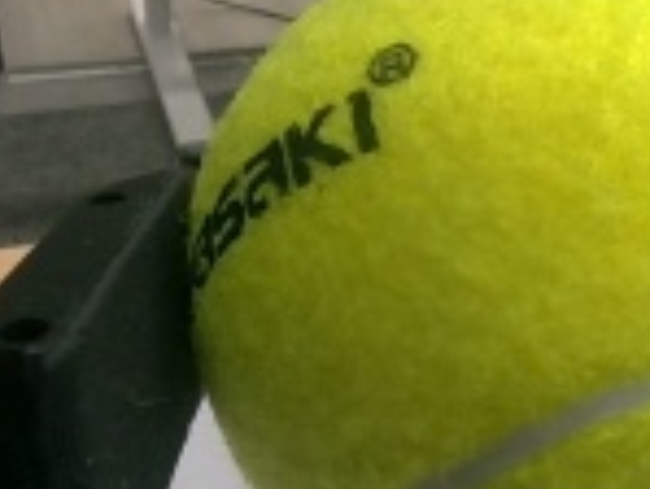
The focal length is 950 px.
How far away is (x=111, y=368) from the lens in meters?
0.081

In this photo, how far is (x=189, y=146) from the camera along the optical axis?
1.601 metres

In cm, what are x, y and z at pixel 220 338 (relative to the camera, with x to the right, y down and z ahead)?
(-0.8, 0.8, 7.9)

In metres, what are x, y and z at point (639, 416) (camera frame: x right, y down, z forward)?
(0.022, 0.012, 0.063)

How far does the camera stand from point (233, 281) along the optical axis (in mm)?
76

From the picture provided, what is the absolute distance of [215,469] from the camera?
314mm

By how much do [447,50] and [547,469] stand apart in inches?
1.19

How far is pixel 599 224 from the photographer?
0.062m

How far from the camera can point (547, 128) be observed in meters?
0.063

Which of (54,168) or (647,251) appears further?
(54,168)

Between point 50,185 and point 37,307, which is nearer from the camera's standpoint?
point 37,307

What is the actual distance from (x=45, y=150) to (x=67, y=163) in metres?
0.049

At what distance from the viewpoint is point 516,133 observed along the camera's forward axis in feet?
0.208

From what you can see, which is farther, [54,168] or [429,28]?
[54,168]

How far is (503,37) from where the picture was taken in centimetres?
6.7

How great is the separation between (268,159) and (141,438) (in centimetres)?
3.0

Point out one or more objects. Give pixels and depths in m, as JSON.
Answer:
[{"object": "yellow-green tennis ball", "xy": [516, 264], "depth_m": 0.062}]

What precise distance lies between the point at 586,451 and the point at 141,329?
0.140 feet
